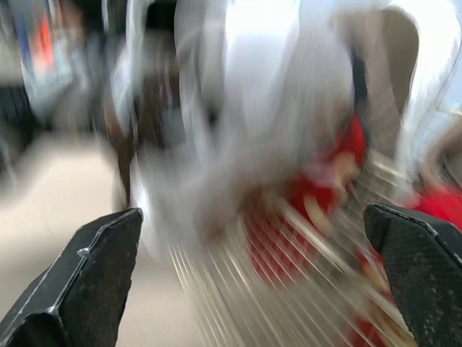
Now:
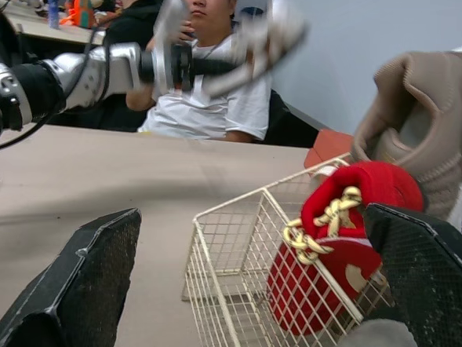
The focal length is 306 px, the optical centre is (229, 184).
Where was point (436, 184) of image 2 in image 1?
[377, 117]
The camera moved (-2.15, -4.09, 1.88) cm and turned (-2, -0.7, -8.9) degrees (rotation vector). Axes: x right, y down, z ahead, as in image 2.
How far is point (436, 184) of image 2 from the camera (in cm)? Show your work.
Same point in image 1: (377, 117)
Lens distortion: small
With the camera's turn undone = (377, 117) rotated by (2, 0.7, 8.9) degrees = (392, 130)
Shift in y = 130 - 184 = -54 px
Pixels from centre = 130 - 184 = -54 px
Depth = (focal length × move down - pixels from centre × move ahead) / shift = (306 × (-4.09) - (-54) × 1.88) / (-54) = (-1251.54 - (-101.52)) / (-54) = -1150.02 / (-54) = 21.3 cm
